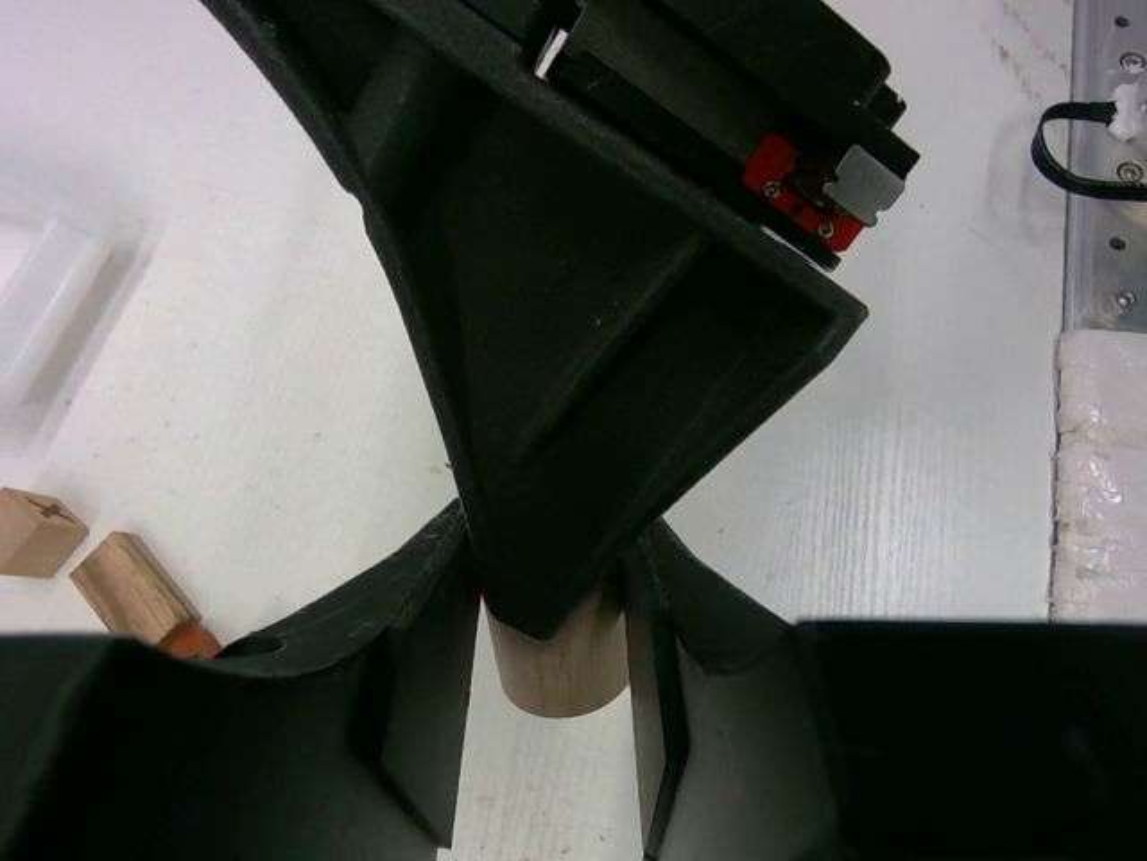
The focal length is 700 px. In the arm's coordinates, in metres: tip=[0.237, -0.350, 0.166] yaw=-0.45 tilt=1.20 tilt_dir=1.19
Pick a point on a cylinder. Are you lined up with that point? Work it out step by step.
Cylinder: at (556, 668)
Going straight down, the gripper lands at: (546, 551)
Gap right in the picture ≈ 0.005 m
Gap up in the picture ≈ -0.023 m
Picture right, in the arm's axes = (cos(yaw), sin(yaw)) = (cos(-0.45), sin(-0.45)) = (0.900, -0.435)
Picture up, in the arm's axes = (-sin(yaw), cos(yaw)) = (0.435, 0.900)
Move = gap right × picture right + gap up × picture up = 0.005 × (0.900, -0.435) + (-0.023) × (0.435, 0.900) = (-0.006, -0.023) m
Target = tip + move = (0.237, -0.350) + (-0.006, -0.023) = (0.231, -0.373) m
Length of the move = √((-0.006)² + (-0.023)²) = 0.024 m
Lined up (within 0.02 m)? 0.024 ≥ 0.02, so no
